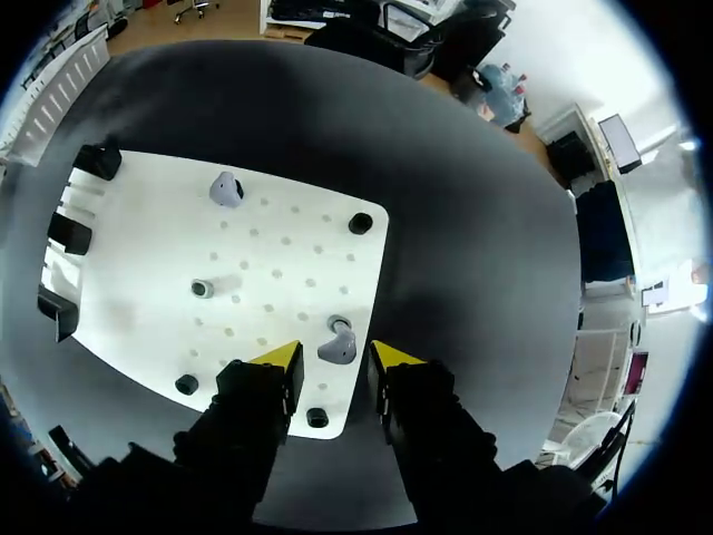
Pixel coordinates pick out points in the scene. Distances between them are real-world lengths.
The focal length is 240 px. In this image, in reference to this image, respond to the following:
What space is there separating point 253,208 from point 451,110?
23.5 cm

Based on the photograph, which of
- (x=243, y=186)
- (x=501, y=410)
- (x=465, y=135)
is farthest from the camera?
(x=465, y=135)

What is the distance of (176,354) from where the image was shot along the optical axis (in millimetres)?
108

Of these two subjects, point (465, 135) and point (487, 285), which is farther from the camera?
point (465, 135)

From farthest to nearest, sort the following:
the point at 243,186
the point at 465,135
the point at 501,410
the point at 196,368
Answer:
the point at 465,135, the point at 501,410, the point at 243,186, the point at 196,368

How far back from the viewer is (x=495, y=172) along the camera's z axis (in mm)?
204

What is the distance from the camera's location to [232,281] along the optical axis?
0.408ft

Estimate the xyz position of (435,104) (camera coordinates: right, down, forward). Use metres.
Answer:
(0.099, -0.169, 0.201)

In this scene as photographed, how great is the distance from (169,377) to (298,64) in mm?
283

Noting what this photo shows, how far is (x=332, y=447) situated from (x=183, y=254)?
0.160 meters

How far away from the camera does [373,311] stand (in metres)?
0.147

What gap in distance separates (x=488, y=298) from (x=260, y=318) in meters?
0.178

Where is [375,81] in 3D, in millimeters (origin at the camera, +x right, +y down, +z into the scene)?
(33, -180, 187)

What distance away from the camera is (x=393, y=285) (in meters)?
0.153

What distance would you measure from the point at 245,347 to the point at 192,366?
39 millimetres

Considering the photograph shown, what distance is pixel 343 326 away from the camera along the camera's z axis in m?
0.118

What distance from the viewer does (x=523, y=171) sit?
0.737 feet

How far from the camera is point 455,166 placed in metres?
0.188

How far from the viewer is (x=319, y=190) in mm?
146

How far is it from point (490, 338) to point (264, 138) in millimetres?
243

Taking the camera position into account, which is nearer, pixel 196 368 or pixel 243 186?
pixel 196 368

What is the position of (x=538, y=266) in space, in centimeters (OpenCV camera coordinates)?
(22.3, 0.8, 20.2)
